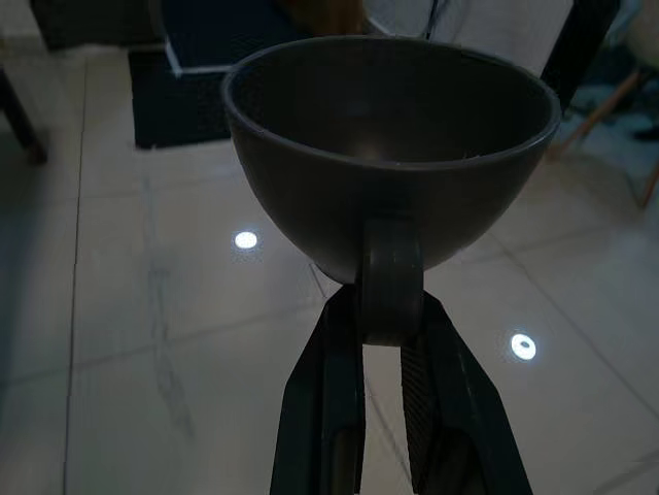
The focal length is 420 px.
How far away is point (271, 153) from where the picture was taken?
94mm

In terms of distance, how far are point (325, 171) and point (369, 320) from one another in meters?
0.032

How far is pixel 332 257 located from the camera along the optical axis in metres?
0.111

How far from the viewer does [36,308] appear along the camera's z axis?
930 mm

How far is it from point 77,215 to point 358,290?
1265 mm

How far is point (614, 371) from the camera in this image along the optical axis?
90.1cm

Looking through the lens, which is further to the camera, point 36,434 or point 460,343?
point 36,434

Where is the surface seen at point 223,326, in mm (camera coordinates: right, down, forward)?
(-236, 183, 920)

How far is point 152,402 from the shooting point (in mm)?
814

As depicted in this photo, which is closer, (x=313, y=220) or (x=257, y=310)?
(x=313, y=220)

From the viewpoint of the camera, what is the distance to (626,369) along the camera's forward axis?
90.6cm

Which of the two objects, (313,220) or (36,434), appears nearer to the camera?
(313,220)

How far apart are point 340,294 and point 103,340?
0.949 metres

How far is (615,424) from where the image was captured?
0.835 metres

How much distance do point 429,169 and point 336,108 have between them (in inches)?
3.64

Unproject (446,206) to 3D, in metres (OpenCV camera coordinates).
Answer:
(0.026, -0.008, 0.093)

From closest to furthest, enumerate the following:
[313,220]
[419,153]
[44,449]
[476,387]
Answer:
[476,387] → [313,220] → [419,153] → [44,449]

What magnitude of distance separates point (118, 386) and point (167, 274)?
0.275 m

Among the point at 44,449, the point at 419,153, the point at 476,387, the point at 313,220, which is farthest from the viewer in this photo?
the point at 44,449

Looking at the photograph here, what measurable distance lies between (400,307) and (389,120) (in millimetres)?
114

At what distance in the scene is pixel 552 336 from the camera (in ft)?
3.106

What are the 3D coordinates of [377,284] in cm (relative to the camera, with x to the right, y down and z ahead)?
(0.9, 0.8, 7.7)

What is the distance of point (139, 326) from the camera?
35.93 inches
